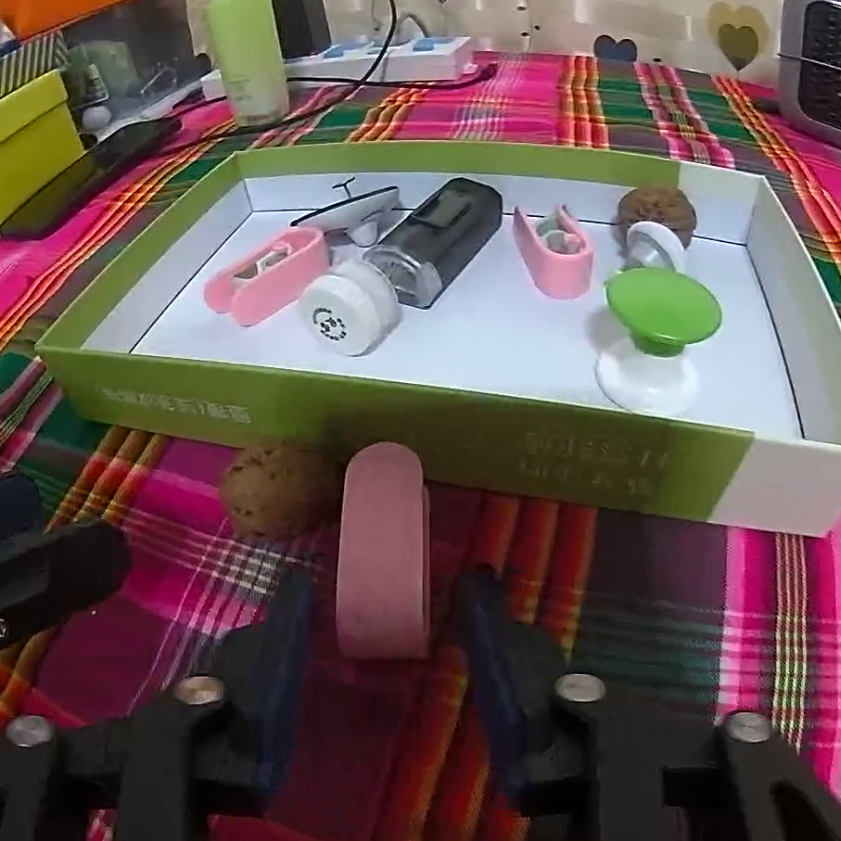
- In a selfie-style mirrored version of this photo, is the brown wrinkled walnut on the right side?
- Yes
- From the point of view of a person staring straight into this camera, is the brown wrinkled walnut toward their right or left?
- Right
